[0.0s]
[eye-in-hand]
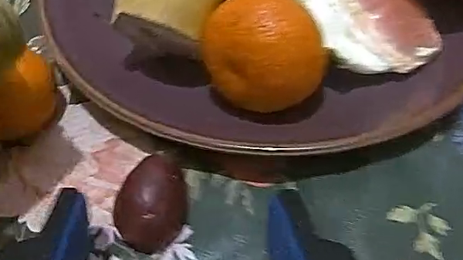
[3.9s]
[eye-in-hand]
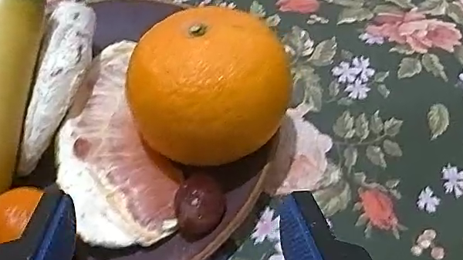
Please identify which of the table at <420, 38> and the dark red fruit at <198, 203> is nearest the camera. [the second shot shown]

Closer: the dark red fruit

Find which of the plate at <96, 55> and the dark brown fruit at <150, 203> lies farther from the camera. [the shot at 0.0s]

The plate lies farther out.

